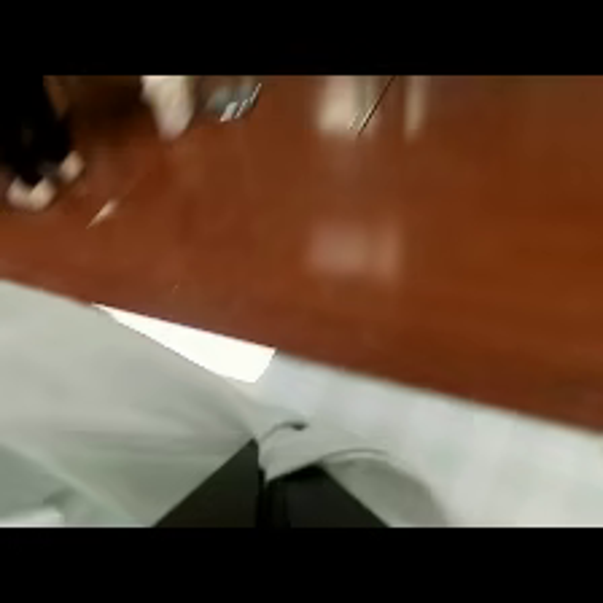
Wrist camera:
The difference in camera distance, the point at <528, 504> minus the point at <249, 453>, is 478 millimetres.
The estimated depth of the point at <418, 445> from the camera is 726 millimetres.
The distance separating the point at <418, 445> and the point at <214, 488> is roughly 615 millimetres.
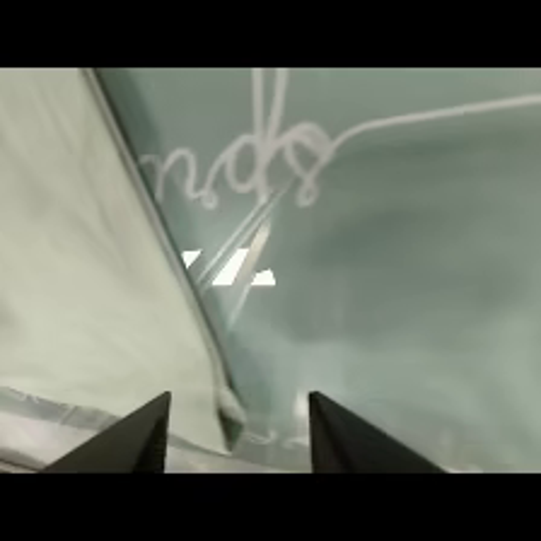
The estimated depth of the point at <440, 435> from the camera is 197 millimetres.
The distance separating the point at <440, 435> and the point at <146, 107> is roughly 148 millimetres.
